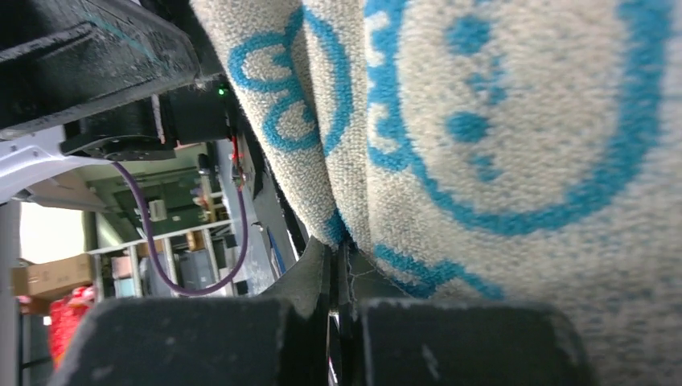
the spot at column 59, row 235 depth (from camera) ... 3.4 m.
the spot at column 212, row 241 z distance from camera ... 3.5 m.
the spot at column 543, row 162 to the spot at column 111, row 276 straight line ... 3.8 m.
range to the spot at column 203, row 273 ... 3.3 m.
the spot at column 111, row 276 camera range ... 3.2 m.
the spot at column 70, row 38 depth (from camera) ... 0.1 m.
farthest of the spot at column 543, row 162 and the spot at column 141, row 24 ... The spot at column 141, row 24.
